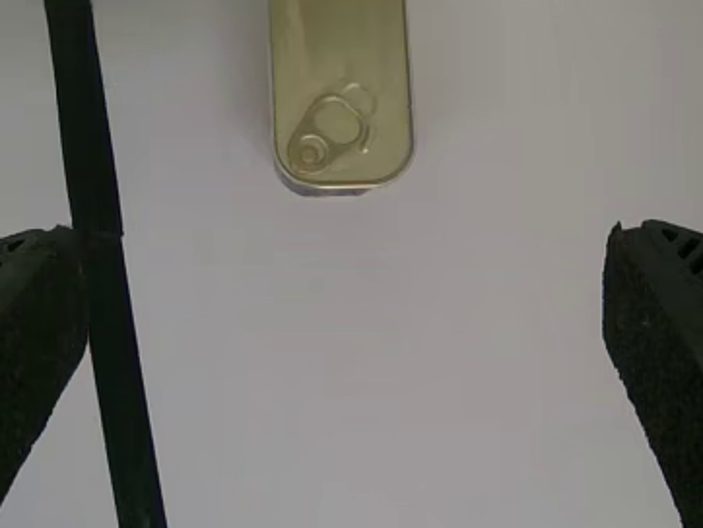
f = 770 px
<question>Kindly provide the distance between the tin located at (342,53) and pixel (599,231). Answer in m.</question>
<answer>0.152 m</answer>
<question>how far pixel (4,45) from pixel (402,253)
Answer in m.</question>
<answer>0.192 m</answer>
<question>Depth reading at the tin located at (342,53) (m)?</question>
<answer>0.296 m</answer>
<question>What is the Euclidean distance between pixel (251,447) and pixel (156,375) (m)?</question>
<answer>0.050 m</answer>
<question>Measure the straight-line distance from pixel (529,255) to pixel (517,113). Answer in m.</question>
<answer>0.067 m</answer>
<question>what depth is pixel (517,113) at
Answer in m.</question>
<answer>0.355 m</answer>
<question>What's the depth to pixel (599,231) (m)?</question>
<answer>0.358 m</answer>
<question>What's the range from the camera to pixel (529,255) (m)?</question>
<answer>0.352 m</answer>
